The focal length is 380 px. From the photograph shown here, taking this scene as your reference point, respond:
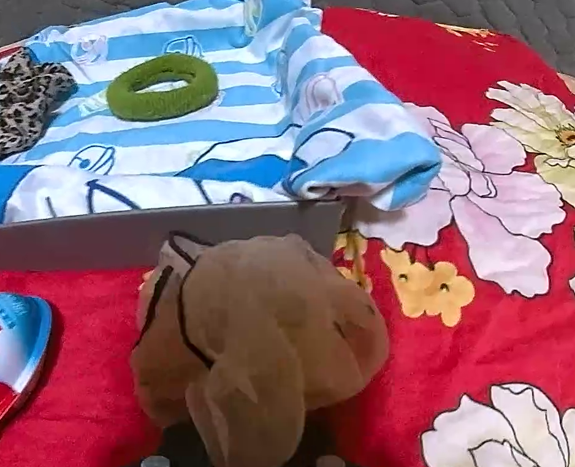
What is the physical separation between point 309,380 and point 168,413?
1.72 inches

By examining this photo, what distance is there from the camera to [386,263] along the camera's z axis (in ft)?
0.483

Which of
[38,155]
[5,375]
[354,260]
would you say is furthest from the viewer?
[38,155]

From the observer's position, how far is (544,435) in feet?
0.342

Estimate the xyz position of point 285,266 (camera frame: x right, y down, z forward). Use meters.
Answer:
(-0.001, 0.008, 0.094)

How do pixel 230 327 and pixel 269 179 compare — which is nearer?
pixel 230 327

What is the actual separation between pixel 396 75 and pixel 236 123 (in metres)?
0.147

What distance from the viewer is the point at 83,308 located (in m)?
0.143

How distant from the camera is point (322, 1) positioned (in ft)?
1.552

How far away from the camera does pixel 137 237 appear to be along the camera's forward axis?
0.474ft

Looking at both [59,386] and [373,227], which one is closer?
[59,386]

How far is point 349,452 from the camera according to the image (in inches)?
4.12

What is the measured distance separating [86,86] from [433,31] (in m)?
0.354

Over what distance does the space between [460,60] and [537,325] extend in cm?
27.0

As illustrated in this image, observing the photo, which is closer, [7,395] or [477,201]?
[7,395]

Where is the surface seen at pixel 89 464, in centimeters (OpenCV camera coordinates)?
(-6.8, 7.9, 10.0)

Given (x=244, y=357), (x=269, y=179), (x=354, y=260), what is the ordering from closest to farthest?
(x=244, y=357), (x=354, y=260), (x=269, y=179)

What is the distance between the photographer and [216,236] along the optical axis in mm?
145

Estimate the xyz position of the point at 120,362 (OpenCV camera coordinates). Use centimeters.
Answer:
(-6.4, 4.9, 12.9)

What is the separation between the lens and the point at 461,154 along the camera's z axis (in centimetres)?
21.6

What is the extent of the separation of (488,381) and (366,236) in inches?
2.98

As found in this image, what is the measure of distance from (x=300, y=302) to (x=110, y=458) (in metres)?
0.088

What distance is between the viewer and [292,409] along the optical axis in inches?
3.15
